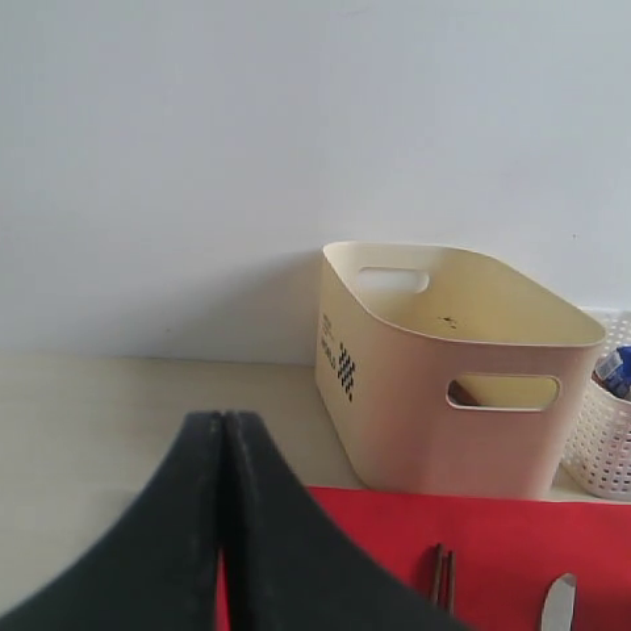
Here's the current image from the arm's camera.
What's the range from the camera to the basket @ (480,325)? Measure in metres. About 0.624 metres
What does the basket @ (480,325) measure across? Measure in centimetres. About 22.6 centimetres
